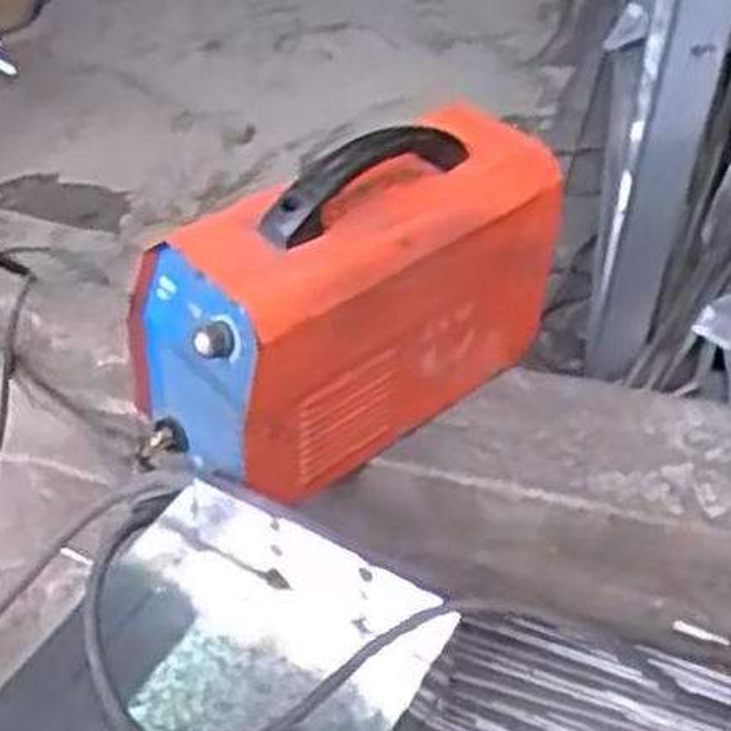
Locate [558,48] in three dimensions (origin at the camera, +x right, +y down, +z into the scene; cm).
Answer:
(39.8, -65.6, 238.9)

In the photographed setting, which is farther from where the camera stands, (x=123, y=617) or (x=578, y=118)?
(x=578, y=118)

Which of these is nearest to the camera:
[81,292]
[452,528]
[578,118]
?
[452,528]

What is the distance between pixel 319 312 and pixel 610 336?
572 mm

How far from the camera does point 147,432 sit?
931mm

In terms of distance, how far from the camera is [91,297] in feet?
3.510

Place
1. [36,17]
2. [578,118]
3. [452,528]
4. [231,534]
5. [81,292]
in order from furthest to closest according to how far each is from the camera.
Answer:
[36,17], [578,118], [81,292], [452,528], [231,534]

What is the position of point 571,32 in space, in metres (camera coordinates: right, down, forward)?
(0.427, -0.688, 2.390)

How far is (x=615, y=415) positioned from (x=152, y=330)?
1.293 feet

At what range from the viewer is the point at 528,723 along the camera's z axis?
89.7 centimetres

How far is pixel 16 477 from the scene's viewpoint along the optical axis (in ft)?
3.364

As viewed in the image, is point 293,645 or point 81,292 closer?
point 293,645

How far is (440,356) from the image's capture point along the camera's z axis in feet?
3.079

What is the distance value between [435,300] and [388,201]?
0.087m

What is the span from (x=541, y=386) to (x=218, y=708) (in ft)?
1.312

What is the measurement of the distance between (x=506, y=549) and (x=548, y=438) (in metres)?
0.099

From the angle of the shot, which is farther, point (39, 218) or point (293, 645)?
point (39, 218)

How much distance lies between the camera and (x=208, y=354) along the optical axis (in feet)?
2.628

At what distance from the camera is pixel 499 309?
3.166ft

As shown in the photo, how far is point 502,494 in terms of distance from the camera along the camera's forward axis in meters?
0.939

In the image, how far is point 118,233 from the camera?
71.12 inches

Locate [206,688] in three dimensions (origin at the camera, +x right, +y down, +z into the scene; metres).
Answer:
(-0.108, 0.219, 0.803)

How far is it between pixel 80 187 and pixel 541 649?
1.214 meters
